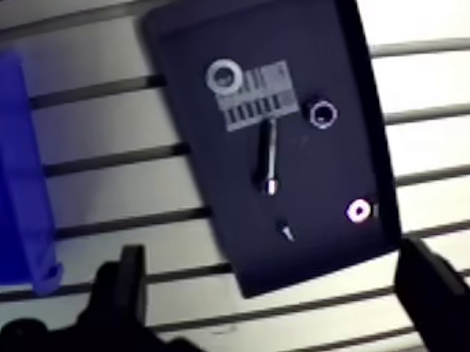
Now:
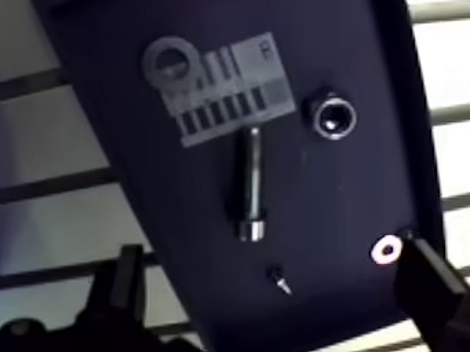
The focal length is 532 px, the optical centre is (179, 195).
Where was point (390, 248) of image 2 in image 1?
[361, 209]
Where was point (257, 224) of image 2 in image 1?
[272, 182]
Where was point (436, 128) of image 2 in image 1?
[388, 127]
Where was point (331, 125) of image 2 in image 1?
[321, 119]
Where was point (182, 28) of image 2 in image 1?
[232, 54]
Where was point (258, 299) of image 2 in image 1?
[272, 244]
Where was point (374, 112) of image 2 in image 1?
[347, 113]
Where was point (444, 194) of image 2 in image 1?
[396, 173]
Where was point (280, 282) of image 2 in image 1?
[285, 230]
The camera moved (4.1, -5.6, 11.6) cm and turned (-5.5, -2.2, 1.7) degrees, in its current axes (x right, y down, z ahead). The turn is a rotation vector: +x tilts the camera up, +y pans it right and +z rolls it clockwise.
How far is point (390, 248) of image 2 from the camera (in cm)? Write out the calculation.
Same point in image 1: (361, 209)
Lens distortion: too large to triangulate
Depth ~ 25.4 cm
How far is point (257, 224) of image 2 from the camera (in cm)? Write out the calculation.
Same point in image 1: (272, 182)
Lens distortion: small
With the camera's turn undone = (272, 182) rotated by (5.5, 2.2, -1.7) degrees = (293, 127)
Parallax in y = 127 - 224 = -97 px
Pixels from centre = 127 - 195 = -68 px
Depth = (focal length * move down - pixels from centre * move ahead) / parallax = (532 * (-5.6) - (-68) * 11.6) / (-97) = (-2979.2 - (-788.8)) / (-97) = -2190.4 / (-97) = 22.6 cm
